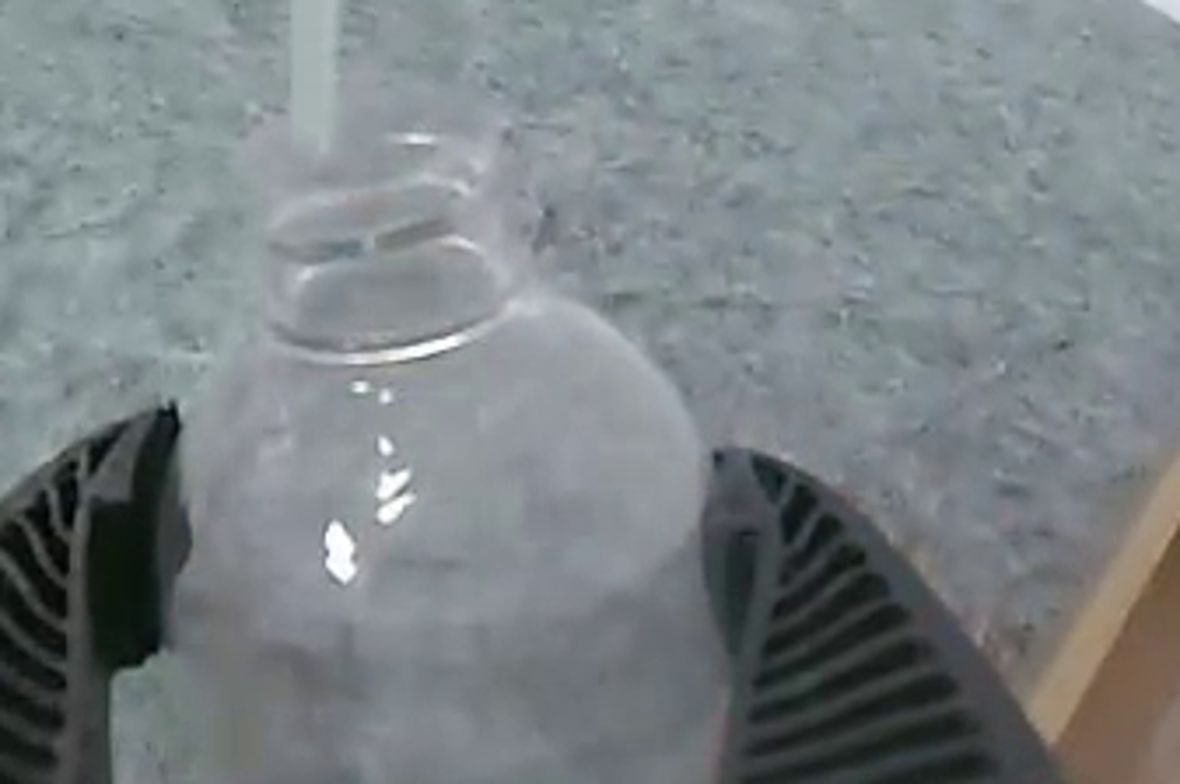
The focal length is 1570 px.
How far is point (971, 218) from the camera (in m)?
0.349
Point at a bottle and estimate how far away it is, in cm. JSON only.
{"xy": [449, 645], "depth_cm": 12.2}
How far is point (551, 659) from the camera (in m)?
0.124
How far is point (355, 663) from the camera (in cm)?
12.2
